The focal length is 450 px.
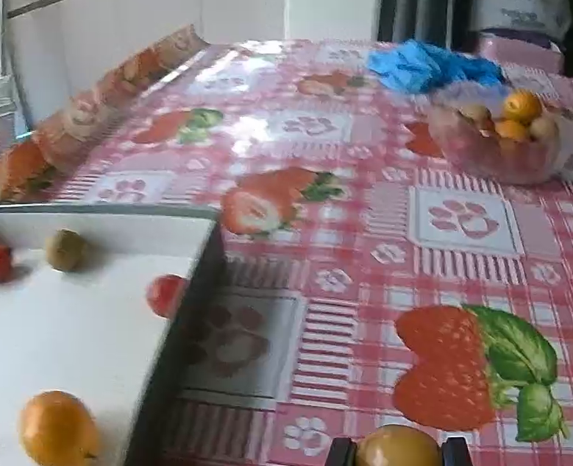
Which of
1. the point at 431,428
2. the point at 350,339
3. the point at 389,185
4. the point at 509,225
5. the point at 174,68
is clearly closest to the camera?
the point at 431,428

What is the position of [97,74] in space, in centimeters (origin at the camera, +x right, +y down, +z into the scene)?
(-73.9, -62.2, 156.0)

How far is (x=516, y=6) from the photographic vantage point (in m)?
1.118

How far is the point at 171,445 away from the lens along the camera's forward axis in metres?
0.177

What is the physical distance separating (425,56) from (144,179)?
1.163 feet

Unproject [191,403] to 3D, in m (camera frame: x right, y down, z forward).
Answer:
(-0.046, 0.074, 0.193)

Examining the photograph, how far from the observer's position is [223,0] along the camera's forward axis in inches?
53.12

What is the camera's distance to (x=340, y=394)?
190 mm

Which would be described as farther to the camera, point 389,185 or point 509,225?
point 389,185

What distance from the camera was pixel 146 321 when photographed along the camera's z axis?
23.1 centimetres

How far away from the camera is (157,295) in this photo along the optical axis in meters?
0.225

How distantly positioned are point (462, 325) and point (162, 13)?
1.534 m

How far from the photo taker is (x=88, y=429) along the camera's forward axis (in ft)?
0.526

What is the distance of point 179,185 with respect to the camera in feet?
1.126

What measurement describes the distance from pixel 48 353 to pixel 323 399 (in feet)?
0.494

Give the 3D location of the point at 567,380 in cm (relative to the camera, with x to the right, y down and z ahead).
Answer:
(13.7, 6.9, 18.2)

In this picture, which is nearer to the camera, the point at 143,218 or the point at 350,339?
the point at 350,339

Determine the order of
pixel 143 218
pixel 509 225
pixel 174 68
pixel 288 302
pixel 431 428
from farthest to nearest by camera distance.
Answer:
pixel 174 68
pixel 509 225
pixel 143 218
pixel 288 302
pixel 431 428

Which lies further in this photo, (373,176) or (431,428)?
(373,176)

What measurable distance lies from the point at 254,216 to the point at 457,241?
13.2 centimetres

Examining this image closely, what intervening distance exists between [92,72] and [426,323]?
171.3 centimetres

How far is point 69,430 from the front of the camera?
153 millimetres

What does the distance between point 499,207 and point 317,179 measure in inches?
5.27
